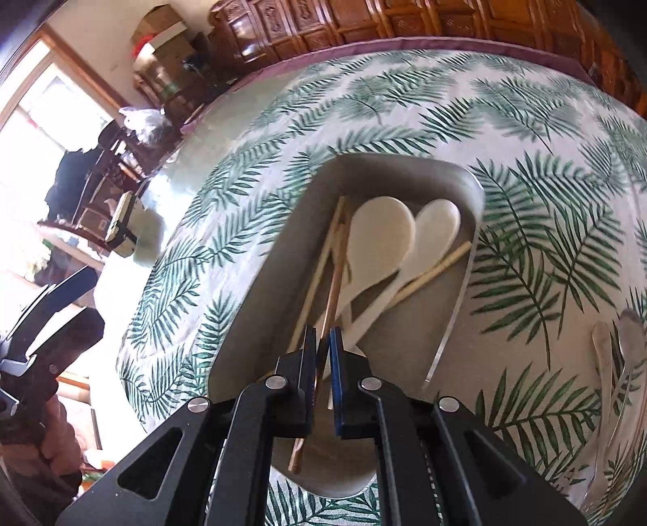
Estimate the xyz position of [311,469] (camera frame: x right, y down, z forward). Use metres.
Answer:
(-0.007, 0.140, 0.137)

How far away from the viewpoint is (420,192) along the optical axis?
0.549ft

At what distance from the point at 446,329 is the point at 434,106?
0.873 feet

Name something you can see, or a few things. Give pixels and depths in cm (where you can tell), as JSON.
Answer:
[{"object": "tray", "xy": [457, 178], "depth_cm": 13.6}, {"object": "thin copper-brown chopstick", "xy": [336, 291]}]

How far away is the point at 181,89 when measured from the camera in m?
1.10

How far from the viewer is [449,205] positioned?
157 mm

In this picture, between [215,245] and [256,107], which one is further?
[256,107]

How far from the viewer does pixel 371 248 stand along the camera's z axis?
17.0cm

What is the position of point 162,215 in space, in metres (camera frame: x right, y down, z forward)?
(-0.320, -0.116, 0.418)

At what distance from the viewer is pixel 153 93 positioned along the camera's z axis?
1075mm

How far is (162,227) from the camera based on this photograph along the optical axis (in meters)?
0.39

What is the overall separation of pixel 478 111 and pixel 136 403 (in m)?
0.59

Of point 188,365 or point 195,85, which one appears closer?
point 188,365

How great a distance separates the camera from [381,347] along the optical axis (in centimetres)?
16.0

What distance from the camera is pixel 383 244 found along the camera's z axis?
166mm

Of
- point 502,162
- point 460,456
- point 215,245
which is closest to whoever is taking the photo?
point 460,456

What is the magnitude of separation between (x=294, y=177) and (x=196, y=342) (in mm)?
216

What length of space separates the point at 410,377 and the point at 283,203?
21.1 centimetres
